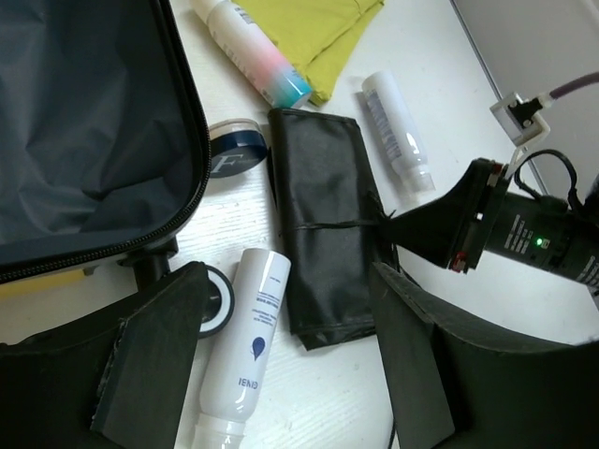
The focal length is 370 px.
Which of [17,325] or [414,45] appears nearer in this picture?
[17,325]

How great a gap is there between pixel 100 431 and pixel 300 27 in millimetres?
462

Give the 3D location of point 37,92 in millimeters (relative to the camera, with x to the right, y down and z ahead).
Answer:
(-211, -110, 289)

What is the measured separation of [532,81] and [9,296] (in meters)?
0.81

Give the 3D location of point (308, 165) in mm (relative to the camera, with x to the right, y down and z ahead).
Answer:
(6, -64, 366)

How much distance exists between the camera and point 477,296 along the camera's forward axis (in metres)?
0.46

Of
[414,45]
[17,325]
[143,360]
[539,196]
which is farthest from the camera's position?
[414,45]

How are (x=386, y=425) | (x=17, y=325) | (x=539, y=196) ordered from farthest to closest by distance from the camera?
(x=386, y=425) > (x=539, y=196) > (x=17, y=325)

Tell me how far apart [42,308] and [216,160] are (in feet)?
0.55

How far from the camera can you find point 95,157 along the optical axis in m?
0.28

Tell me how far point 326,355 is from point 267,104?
0.890 ft

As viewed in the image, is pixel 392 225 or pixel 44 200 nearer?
pixel 44 200

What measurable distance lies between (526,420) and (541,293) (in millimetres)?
564

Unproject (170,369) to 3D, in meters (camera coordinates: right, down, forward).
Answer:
(-0.039, 0.041, 0.107)

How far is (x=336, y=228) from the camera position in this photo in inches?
14.04

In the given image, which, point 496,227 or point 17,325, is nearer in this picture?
point 17,325

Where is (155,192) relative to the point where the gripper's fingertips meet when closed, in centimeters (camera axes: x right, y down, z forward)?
(-9.1, -4.1, 9.3)

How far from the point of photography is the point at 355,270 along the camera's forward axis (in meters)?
0.35

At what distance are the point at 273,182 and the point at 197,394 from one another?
206 millimetres

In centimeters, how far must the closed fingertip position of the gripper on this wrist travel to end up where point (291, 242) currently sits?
19.1

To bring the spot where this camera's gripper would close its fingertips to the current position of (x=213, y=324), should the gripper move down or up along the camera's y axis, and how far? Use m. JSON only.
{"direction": "down", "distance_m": 0.051}

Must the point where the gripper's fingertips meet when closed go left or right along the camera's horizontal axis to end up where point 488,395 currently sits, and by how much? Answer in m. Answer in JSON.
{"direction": "right", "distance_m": 0.035}

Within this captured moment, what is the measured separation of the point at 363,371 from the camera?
35.4 cm

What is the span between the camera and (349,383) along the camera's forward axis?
0.34 metres

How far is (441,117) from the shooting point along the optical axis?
54.5 centimetres

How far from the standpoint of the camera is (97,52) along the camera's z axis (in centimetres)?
29.0

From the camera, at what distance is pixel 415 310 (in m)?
0.09
